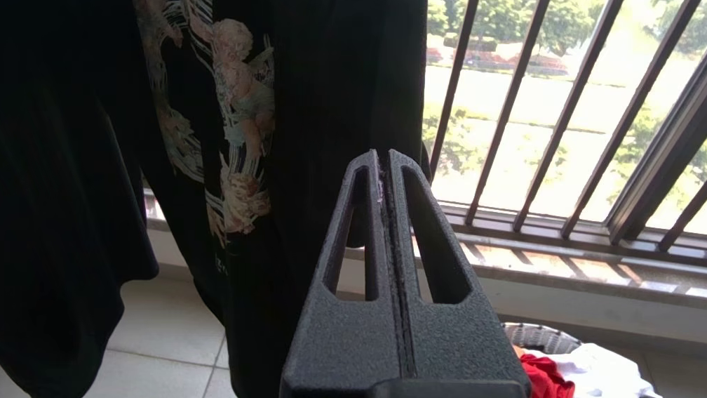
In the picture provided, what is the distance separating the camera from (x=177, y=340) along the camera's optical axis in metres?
1.243

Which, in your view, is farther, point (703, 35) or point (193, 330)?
point (193, 330)

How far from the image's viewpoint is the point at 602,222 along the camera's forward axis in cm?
125.1

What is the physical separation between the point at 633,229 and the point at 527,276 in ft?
0.997

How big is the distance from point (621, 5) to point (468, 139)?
0.393 metres

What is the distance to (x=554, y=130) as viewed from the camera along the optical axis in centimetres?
101.7

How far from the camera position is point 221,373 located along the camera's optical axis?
46.86 inches

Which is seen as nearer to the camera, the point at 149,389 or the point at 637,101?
the point at 637,101

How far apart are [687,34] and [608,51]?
13.9cm

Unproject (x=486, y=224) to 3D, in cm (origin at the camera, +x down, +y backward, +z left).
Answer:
(6.6, -120.2, -34.3)

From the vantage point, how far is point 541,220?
1224 mm

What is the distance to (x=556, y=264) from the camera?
1195 millimetres

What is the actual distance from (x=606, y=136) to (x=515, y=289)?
17.62 inches

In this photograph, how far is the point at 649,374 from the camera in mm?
1288

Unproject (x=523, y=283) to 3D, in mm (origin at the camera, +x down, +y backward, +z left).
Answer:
(219, -1199, -437)

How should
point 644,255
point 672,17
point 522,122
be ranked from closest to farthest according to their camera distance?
point 672,17 < point 522,122 < point 644,255

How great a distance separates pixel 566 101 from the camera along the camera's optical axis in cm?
96.6

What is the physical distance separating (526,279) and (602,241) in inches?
8.89

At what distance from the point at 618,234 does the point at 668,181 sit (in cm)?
17.9

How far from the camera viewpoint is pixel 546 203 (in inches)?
47.13

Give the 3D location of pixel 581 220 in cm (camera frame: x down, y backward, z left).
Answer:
(5.8, -125.2, -61.6)

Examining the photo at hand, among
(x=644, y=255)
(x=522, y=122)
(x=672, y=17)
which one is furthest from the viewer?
(x=644, y=255)

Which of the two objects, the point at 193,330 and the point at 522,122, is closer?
the point at 522,122
